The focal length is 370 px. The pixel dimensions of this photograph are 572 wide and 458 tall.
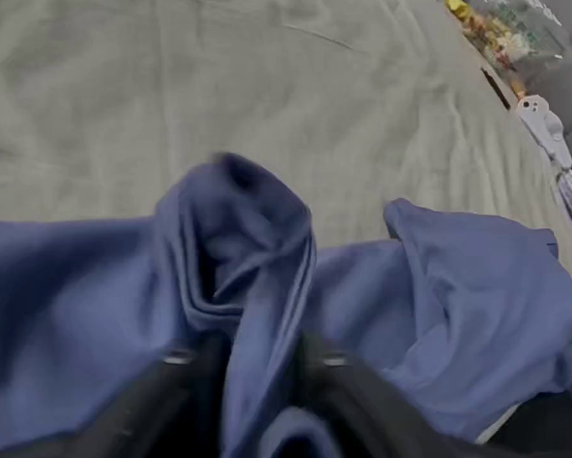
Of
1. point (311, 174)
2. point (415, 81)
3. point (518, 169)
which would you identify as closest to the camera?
point (311, 174)

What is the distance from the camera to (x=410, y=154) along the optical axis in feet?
0.956

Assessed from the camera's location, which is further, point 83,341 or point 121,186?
point 121,186

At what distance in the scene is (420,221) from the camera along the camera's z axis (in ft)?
0.734

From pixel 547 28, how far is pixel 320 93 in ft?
1.994

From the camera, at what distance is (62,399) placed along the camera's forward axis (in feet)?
0.333

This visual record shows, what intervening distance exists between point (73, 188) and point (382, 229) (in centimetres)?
17.5

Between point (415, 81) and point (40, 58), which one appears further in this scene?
point (415, 81)

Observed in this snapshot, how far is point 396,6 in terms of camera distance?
493 millimetres

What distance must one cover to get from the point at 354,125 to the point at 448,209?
4.16 inches

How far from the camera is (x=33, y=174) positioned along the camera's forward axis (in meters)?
0.127

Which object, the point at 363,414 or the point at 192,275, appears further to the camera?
the point at 192,275

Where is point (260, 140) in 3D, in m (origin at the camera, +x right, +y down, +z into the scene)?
(-0.015, -0.051, 0.205)

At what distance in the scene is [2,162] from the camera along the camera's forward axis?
12.0 cm

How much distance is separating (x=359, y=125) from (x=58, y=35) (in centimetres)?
21.6

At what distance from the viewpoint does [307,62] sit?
27.1 cm

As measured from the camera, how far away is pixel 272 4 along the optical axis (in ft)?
0.950

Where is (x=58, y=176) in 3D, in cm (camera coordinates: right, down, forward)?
(-9.5, -2.0, 13.3)

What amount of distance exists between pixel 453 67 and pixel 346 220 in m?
0.428

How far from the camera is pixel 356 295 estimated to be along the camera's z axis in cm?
17.0

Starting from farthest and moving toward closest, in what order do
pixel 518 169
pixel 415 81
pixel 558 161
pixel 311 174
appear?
pixel 558 161 > pixel 518 169 > pixel 415 81 > pixel 311 174

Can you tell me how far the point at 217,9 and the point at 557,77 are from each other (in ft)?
2.686

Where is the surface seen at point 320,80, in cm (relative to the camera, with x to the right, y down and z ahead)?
(2.8, -11.5, 27.0)
